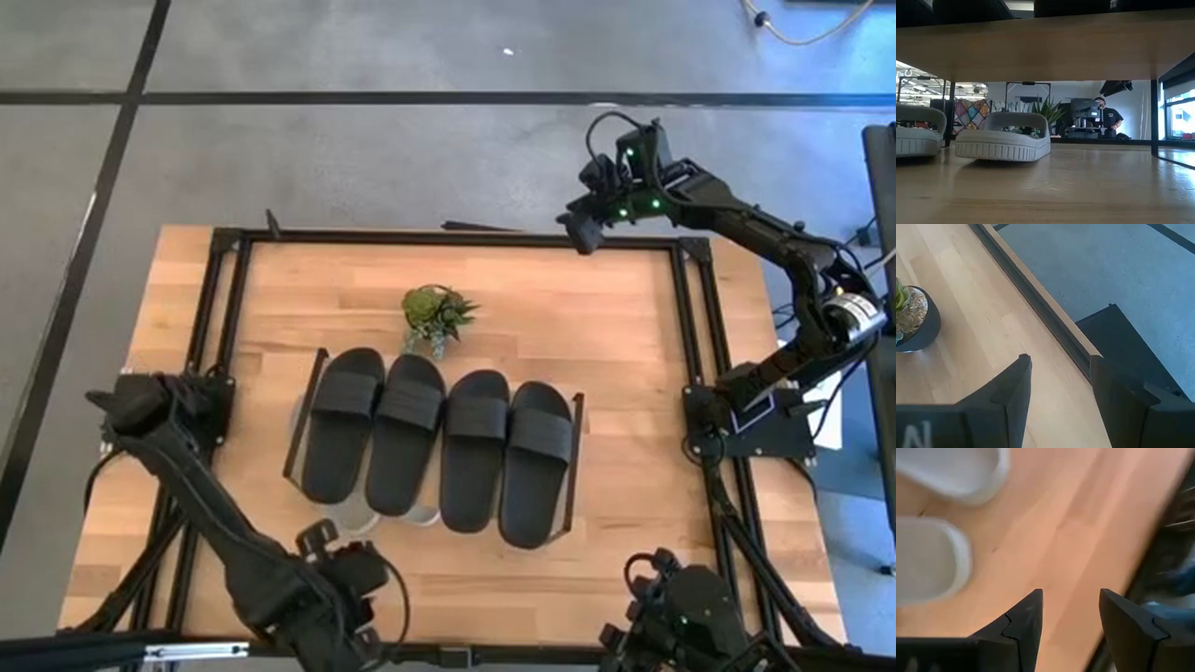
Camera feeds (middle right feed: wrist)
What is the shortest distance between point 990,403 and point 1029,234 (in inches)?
71.23

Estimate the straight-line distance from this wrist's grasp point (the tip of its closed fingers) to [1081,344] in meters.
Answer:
0.178

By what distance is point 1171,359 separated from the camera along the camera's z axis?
1.128 m

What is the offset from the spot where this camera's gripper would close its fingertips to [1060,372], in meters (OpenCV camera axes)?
(0.014, 0.032, 0.172)

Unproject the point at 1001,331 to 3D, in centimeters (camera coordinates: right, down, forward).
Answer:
(-7.0, -0.7, 32.0)

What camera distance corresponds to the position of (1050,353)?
29.5 cm

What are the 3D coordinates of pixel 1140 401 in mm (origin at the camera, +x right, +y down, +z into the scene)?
(29, 20, 62)

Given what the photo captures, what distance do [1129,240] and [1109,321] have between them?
1.144 m

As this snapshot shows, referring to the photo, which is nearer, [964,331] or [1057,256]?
[964,331]

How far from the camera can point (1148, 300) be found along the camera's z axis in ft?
4.241

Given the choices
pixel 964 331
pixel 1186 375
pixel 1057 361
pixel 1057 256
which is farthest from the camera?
pixel 1057 256

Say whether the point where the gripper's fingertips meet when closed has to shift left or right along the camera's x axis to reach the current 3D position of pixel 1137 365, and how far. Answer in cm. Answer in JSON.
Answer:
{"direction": "right", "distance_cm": 26.8}

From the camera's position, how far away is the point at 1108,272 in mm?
1416

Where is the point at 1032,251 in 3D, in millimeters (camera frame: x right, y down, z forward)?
(-100, -655, 1561)

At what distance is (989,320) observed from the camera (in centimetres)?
33.1

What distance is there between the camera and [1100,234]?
62.09 inches

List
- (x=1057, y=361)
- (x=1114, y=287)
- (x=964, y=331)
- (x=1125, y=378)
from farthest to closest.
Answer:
(x=1114, y=287), (x=964, y=331), (x=1057, y=361), (x=1125, y=378)

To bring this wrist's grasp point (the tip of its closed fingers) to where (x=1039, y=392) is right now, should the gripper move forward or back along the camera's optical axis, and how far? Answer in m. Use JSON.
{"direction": "forward", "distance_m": 0.164}

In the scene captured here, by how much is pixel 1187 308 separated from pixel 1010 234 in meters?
1.406

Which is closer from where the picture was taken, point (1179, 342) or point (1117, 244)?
point (1179, 342)

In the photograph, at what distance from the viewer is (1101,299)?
1.330 meters

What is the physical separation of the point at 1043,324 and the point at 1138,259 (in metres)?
1.405

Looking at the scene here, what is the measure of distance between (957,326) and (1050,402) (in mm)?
197

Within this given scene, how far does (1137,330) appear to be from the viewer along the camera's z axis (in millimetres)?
1221

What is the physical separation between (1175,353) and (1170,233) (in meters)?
0.946

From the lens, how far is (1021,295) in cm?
34.4
